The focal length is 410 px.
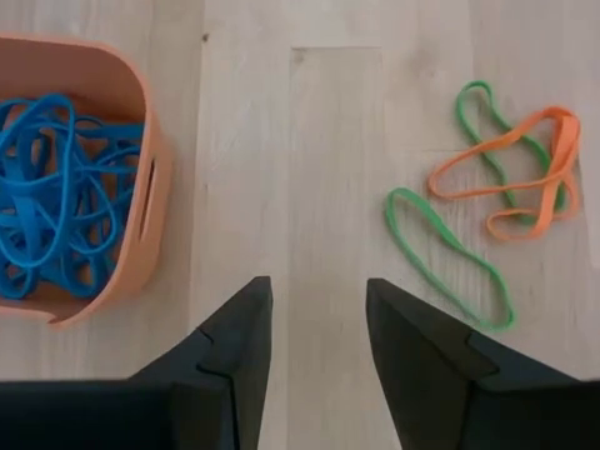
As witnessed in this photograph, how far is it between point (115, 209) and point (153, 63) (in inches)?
3.47

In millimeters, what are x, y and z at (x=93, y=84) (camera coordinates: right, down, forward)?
(-86, -59, 164)

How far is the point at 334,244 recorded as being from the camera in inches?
7.60

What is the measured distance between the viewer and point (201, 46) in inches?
8.27

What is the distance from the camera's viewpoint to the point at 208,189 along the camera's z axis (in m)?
0.20

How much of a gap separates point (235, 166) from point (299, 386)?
10.8 cm

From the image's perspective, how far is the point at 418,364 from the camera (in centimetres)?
7.7

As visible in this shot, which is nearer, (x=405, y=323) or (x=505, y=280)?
(x=405, y=323)

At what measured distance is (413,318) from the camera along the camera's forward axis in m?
0.08

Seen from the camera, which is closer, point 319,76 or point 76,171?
point 76,171

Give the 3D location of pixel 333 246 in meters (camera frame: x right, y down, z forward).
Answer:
(0.015, 0.010, 0.193)

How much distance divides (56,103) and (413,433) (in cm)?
18.2

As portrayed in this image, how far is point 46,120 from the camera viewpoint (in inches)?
6.73

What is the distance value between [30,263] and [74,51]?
8.1 centimetres

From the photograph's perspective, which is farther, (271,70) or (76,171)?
(271,70)

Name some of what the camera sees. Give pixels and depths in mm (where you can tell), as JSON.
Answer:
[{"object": "orange basket", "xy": [141, 188], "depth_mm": 137}, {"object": "loose green band", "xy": [449, 255]}, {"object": "orange band", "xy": [518, 175]}]

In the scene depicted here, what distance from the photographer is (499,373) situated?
6.2 centimetres

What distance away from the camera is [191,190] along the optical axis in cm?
19.7
